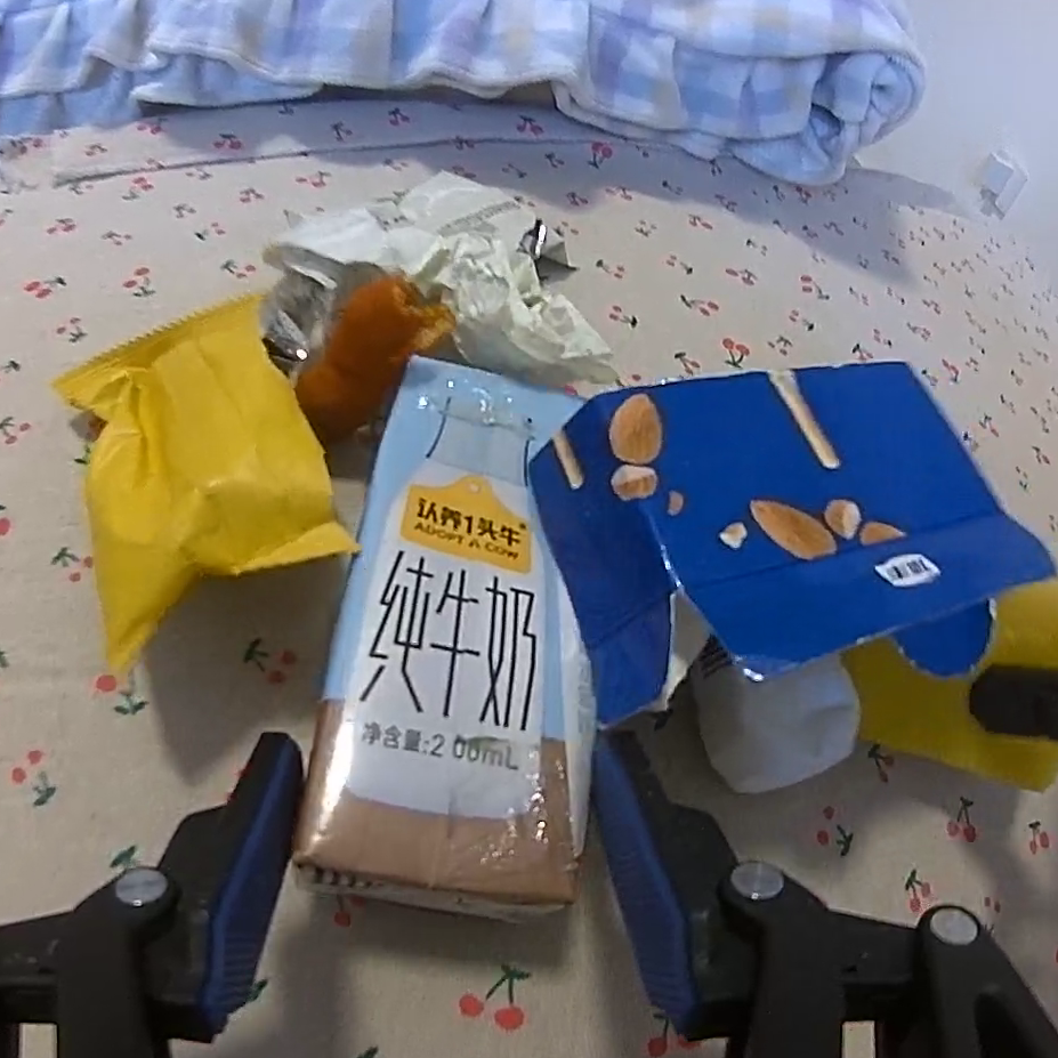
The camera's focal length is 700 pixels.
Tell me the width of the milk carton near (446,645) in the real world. Roughly 0.049 meters
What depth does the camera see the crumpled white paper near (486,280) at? Roughly 0.185 meters
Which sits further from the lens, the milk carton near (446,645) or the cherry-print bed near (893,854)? The cherry-print bed
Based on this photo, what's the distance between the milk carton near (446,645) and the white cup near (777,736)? Roughly 0.079 meters
